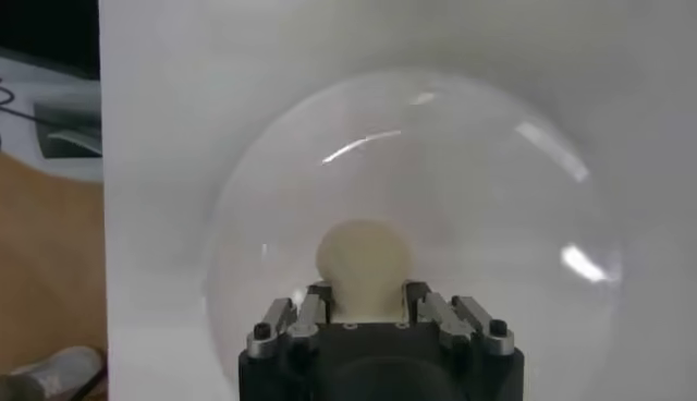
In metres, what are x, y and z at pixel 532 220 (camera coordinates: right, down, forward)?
(0.140, 0.010, 0.276)

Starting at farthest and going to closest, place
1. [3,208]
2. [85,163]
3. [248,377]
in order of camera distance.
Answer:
[3,208]
[85,163]
[248,377]

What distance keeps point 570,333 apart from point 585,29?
0.238 meters

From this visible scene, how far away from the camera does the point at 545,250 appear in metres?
0.278

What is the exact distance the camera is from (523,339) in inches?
11.14

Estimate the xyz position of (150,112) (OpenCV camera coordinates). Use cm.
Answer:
(-15.6, -7.4, 27.8)

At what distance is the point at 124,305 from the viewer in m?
0.286

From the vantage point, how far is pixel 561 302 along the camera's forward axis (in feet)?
0.921

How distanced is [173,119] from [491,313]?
0.958 feet

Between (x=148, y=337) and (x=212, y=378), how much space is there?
2.42 inches

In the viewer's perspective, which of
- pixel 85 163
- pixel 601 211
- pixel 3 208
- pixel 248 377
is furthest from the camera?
pixel 3 208

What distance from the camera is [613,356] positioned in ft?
0.937

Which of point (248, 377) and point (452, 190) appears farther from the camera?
point (452, 190)

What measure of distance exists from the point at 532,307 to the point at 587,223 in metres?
0.078

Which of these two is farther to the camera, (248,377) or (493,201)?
(493,201)

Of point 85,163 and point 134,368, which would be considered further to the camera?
point 85,163

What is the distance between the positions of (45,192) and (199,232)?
1.056m

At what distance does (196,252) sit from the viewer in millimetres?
283

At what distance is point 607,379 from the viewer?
0.287 meters

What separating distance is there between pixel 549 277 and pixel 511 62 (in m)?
0.170

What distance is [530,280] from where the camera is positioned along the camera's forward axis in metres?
0.280

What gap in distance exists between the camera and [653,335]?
0.936ft

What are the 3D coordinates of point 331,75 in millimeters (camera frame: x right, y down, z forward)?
(-15, -101, 277)
